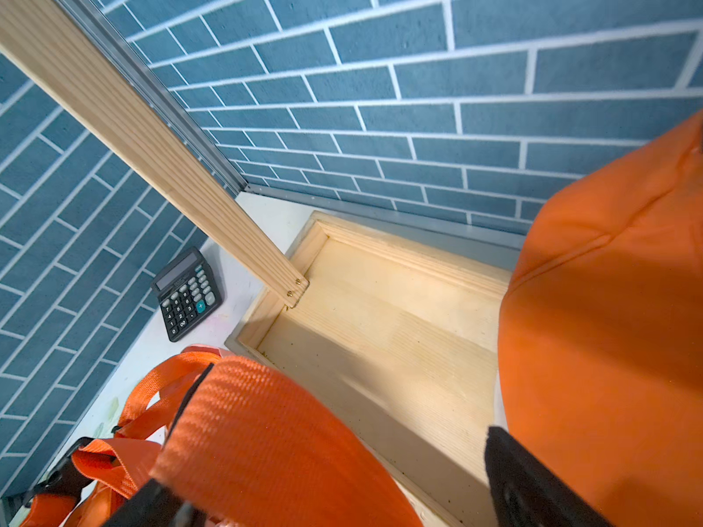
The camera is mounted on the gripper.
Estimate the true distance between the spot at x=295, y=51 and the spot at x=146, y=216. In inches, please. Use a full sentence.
The spot at x=295, y=51 and the spot at x=146, y=216 are 18 in apart.
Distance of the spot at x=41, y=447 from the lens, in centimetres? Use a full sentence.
In camera coordinates, the spot at x=41, y=447 has a depth of 53 cm.
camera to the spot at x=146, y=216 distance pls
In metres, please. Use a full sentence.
The camera is separated from the spot at x=146, y=216 by 0.59 m.
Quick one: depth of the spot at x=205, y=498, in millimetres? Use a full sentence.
From where the picture was taken, the spot at x=205, y=498 is about 60 mm away.
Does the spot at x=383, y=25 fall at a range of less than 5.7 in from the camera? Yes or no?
No
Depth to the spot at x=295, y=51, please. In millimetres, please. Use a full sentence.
Looking through the camera, the spot at x=295, y=51 is about 336 mm away.
